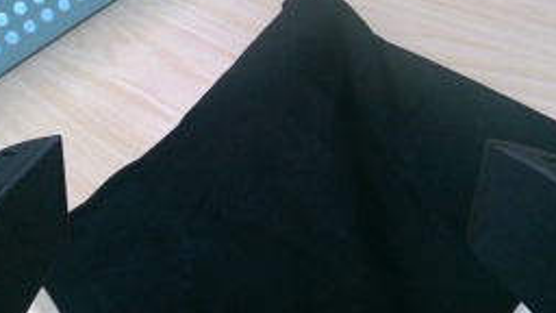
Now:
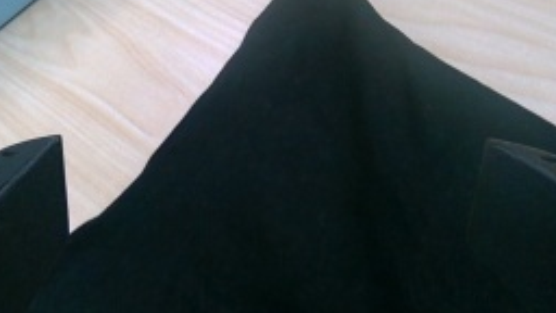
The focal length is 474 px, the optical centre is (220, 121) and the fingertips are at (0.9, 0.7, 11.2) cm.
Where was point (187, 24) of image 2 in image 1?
[211, 37]
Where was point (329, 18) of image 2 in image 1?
[325, 25]
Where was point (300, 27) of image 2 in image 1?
[301, 32]
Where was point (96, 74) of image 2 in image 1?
[135, 72]
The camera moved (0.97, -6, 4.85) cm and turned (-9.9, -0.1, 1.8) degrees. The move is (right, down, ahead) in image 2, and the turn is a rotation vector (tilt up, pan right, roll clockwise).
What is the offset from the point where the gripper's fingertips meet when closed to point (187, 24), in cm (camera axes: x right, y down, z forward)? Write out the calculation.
Same point in image 1: (211, 37)
Lens distortion: small
Without the rotation = (211, 37) rotated by (9.9, 0.1, -1.8) degrees = (207, -51)
Disparity in y = -51 - 24 = -75 px
Pixels from centre = -51 - 121 = -172 px
Depth = (focal length · move down - pixels from centre · move ahead) / disparity = (474 · (-6) - (-172) · 4.85) / (-75) = (-2844 - (-834.2)) / (-75) = -2009.8 / (-75) = 26.8 cm
Right of the camera = (x - centre x) · depth / focal length = (187 - 220) · 26.8 / 474 = -1.9 cm
Down from the camera = (y - centre y) · depth / focal length = (24 - 121) · 26.8 / 474 = -5.5 cm
Offset = (right, down, depth) - fingertips = (-1.9, -5.5, 26.8) - (0.9, 0.7, 11.2) = (-2.8, -6.2, 15.6) cm
Would closing now pinch that exact spot? no
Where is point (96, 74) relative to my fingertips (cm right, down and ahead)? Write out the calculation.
Same point in image 1: (135, 72)
Lens distortion: small
Without the rotation = (135, 72) rotated by (9.9, 0.1, -1.8) degrees = (130, -10)
Disparity in y = -10 - 74 = -84 px
Pixels from centre = -10 - 121 = -131 px
Depth = (focal length · move down - pixels from centre · move ahead) / disparity = (474 · (-6) - (-131) · 4.85) / (-84) = (-2844 - (-635.35)) / (-84) = -2208.65 / (-84) = 26.3 cm
Right of the camera = (x - centre x) · depth / focal length = (96 - 220) · 26.3 / 474 = -6.9 cm
Down from the camera = (y - centre y) · depth / focal length = (74 - 121) · 26.3 / 474 = -2.6 cm
Offset = (right, down, depth) - fingertips = (-6.9, -2.6, 26.3) - (0.9, 0.7, 11.2) = (-7.8, -3.3, 15.1) cm
Would closing now pinch that exact spot? no
